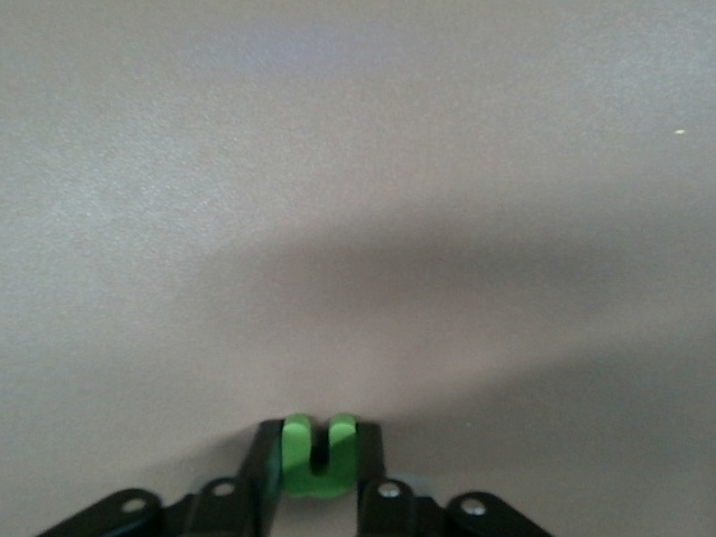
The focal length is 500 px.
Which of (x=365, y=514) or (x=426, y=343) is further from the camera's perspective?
(x=426, y=343)

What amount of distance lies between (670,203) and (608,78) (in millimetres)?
44

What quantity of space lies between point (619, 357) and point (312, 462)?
10.4 cm

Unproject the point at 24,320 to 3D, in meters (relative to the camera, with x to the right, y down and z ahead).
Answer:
(-0.105, 0.017, 0.154)

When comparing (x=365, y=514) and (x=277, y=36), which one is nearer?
(x=365, y=514)

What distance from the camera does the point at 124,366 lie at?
15.5 centimetres

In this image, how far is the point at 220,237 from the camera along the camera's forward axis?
0.153 metres

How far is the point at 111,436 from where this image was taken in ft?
0.516

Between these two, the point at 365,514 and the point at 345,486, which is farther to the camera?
the point at 345,486

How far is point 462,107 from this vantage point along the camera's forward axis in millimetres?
151

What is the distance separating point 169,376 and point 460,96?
12.6 cm

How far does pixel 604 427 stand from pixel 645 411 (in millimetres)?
14

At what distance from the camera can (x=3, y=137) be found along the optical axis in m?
0.149

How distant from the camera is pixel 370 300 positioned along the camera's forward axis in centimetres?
15.5

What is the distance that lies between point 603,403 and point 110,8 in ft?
0.644

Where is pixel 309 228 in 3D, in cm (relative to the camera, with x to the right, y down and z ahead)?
(-1.5, -1.2, 15.3)

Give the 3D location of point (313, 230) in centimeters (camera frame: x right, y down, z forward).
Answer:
(-1.4, -1.2, 15.3)

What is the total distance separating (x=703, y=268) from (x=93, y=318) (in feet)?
0.636

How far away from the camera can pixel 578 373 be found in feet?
0.519

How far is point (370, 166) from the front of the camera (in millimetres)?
152

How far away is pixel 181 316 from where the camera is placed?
154 mm
